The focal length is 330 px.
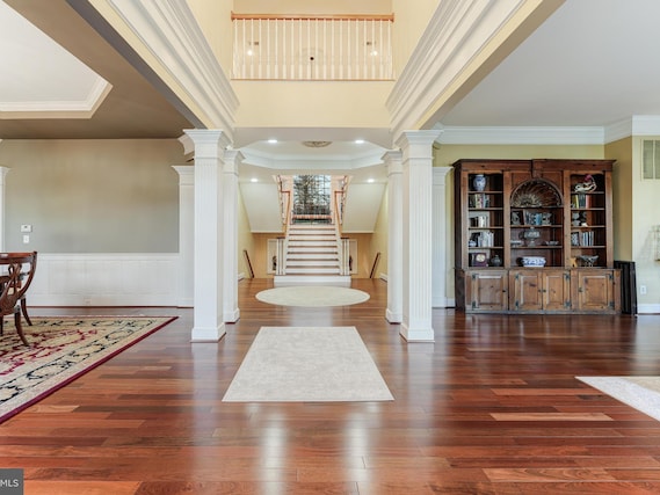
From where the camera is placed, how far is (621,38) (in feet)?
10.6

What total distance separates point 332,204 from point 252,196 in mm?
3686

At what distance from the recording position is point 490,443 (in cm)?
194

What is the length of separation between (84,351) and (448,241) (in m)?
5.33

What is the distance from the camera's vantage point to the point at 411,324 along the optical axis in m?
3.93

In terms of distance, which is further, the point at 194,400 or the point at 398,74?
the point at 398,74

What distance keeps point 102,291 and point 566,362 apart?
257 inches

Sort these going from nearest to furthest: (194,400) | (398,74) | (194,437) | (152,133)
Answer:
(194,437) → (194,400) → (398,74) → (152,133)

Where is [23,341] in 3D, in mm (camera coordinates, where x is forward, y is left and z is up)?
(3331, 3206, -982)

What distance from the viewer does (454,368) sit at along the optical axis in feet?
10.1

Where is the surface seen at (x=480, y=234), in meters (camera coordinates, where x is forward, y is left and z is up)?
(5.68, -2.50, 0.21)

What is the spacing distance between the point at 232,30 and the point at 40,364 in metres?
4.39

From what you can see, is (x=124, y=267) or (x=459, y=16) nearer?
(x=459, y=16)

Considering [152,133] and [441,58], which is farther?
[152,133]

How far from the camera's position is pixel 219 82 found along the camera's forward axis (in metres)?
3.58

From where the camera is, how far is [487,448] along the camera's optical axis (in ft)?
6.23

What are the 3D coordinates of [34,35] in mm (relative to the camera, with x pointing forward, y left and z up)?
(2921, 2712, 1944)

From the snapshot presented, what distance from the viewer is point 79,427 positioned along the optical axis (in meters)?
1.97

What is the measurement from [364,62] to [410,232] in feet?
7.65

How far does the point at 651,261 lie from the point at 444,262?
301 cm

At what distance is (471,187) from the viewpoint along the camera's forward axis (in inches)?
221

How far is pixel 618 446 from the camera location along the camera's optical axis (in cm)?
196

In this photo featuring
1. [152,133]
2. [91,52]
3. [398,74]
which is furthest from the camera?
[152,133]
